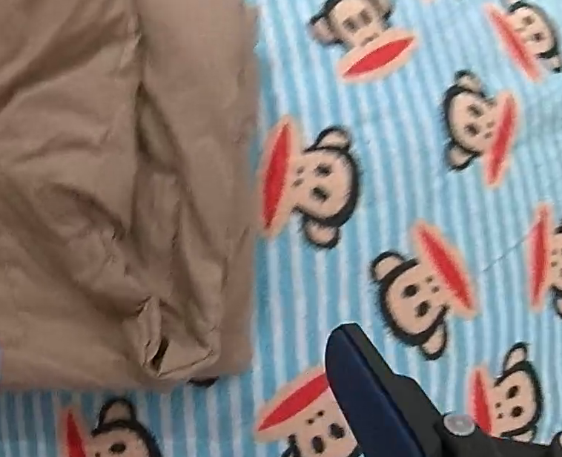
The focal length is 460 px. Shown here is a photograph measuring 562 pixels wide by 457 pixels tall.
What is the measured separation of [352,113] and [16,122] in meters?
0.221

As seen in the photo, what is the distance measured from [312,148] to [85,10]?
0.175 metres

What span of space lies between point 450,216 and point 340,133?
0.099m

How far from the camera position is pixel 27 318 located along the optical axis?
7.55 inches

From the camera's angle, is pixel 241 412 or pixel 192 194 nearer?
pixel 192 194

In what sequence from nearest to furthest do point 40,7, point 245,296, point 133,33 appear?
point 40,7
point 133,33
point 245,296

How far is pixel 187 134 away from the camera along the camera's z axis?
0.209 m

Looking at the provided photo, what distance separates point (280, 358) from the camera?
29.0 cm

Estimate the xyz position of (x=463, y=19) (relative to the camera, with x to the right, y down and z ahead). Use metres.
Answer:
(0.162, -0.164, 0.329)

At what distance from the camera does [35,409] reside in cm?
26.6

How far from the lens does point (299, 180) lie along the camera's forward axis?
0.995 feet

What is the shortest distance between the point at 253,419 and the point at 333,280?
10.5 centimetres

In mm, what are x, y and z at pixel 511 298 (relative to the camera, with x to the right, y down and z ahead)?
(176, 52, 309)

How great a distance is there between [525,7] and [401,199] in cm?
22.8

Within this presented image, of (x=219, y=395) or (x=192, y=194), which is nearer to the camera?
(x=192, y=194)

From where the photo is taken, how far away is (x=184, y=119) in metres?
0.209

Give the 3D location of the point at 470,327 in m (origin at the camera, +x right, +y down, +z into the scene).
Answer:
(0.140, 0.070, 0.304)

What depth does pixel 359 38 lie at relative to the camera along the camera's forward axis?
0.321 m

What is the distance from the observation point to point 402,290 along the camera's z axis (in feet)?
0.993

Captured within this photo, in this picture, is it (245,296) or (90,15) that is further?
(245,296)

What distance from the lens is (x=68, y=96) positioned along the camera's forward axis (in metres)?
0.184

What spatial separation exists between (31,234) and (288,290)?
166 mm

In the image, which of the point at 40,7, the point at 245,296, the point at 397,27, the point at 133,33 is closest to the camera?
the point at 40,7
